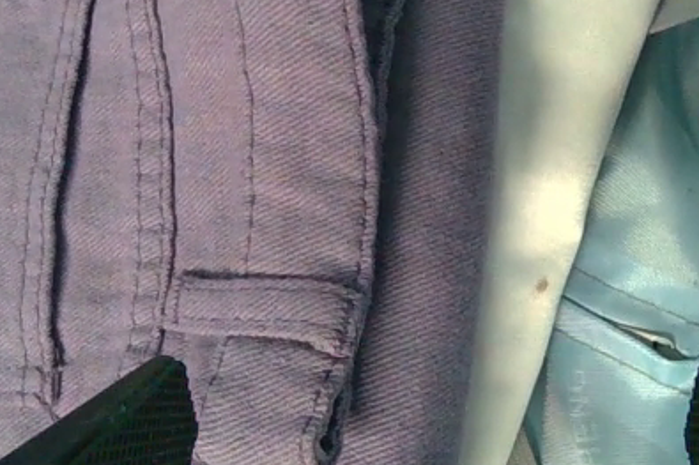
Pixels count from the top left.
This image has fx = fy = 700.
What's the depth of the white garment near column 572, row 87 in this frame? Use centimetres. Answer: 16.9
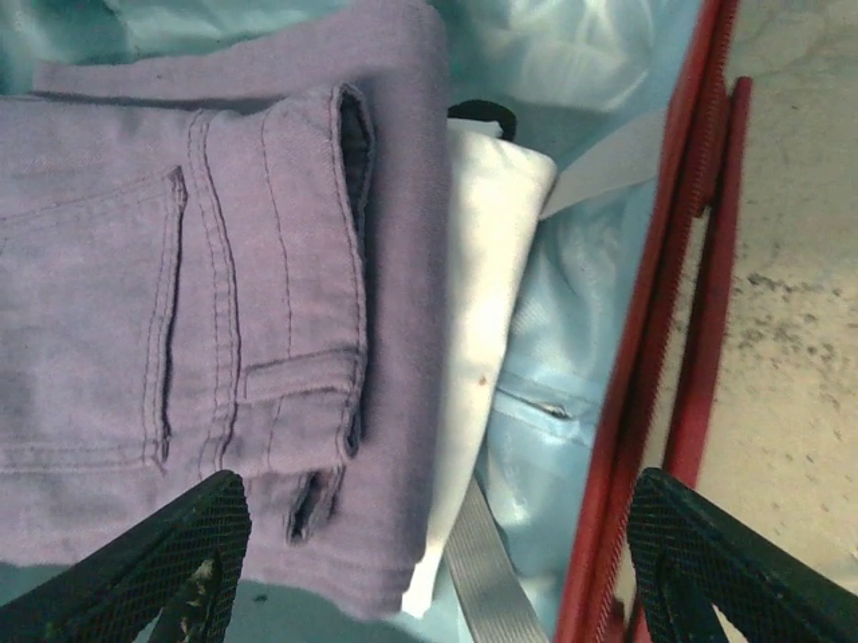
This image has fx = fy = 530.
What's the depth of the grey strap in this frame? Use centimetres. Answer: 20.2
